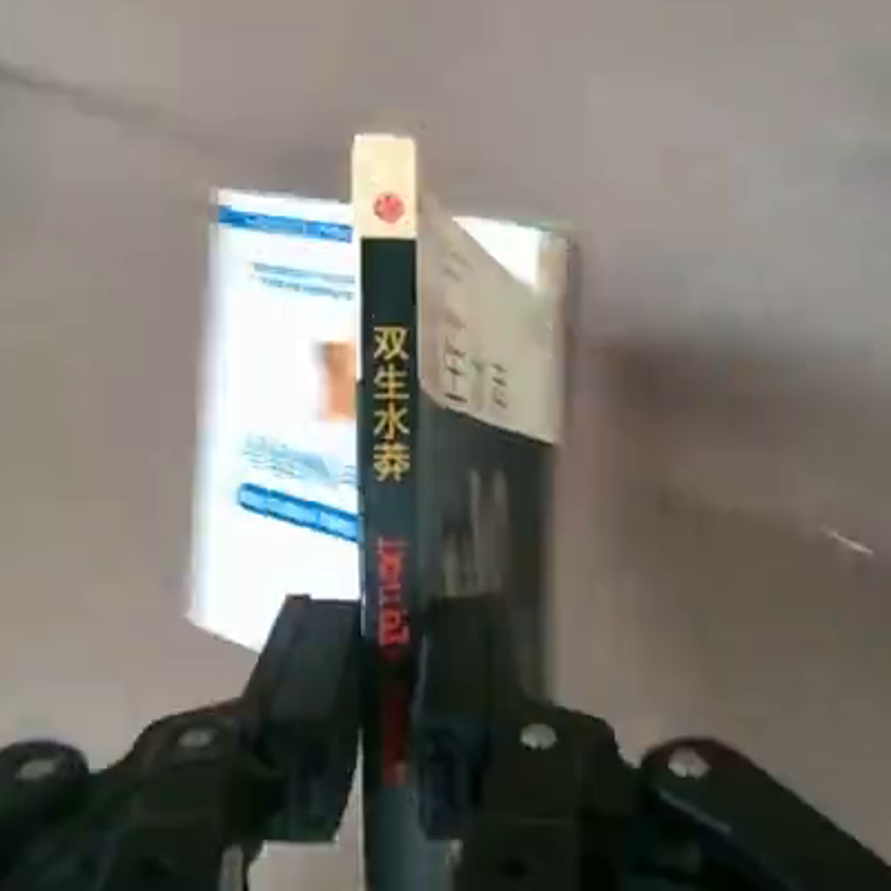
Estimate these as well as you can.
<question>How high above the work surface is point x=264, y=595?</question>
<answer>5 cm</answer>
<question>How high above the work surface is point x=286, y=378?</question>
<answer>4 cm</answer>
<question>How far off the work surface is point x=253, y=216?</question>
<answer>5 cm</answer>
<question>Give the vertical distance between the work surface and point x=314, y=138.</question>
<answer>0 cm</answer>
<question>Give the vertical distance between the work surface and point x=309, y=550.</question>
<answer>5 cm</answer>
